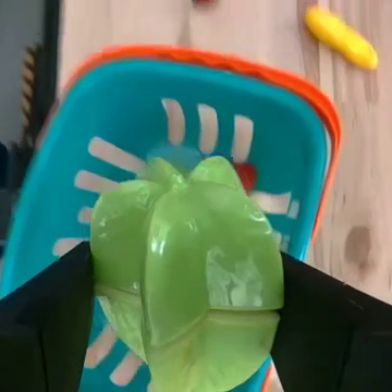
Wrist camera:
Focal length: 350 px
Now find how far the pale green leafy produce near (186, 273) is from the point at (279, 283). Report lengths in cm. Just the number. -> 2.2
Now find how far the point at (158, 338) is from the point at (377, 288). Report lengths in cm. Just the number. -> 23.3
Now find how far the point at (114, 284) is from the point at (358, 56). Report lengths in cm. Just the number. -> 26.7
Now find how far the point at (98, 354) is from the point at (315, 185). Report lengths in cm. Just the number. -> 19.7
What's the z-distance of the pale green leafy produce near (186, 273) from the camera (cm)? Just the number. -> 8.5
Tell me how far into the scene the point at (358, 56) sits, measured from the camera. Report lengths in cm. Just the number. -> 28.0
Please report the distance between the lens and the point at (377, 288). Report lengths in cm. Just the number. -> 27.2
